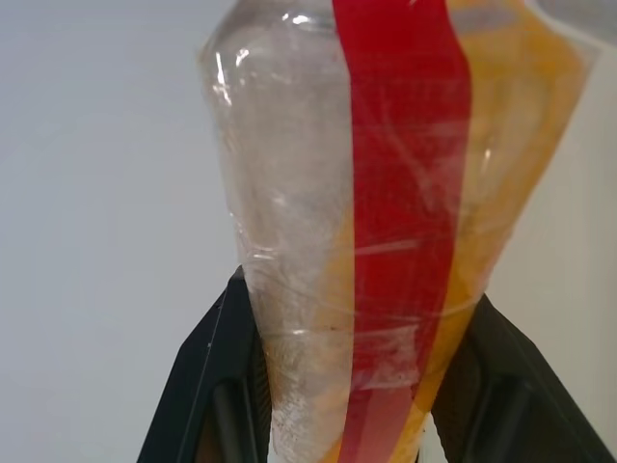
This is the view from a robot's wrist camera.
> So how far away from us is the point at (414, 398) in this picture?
6.9 cm.
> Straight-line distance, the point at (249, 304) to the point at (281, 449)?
3.8 cm.
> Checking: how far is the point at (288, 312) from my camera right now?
6.4 cm.
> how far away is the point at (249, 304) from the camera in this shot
7.1 cm.
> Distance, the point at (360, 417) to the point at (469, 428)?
1.9 cm.
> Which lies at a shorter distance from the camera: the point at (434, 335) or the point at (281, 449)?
The point at (434, 335).
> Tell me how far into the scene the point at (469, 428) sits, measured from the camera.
6.5 cm.
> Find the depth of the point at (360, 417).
7.1 cm.
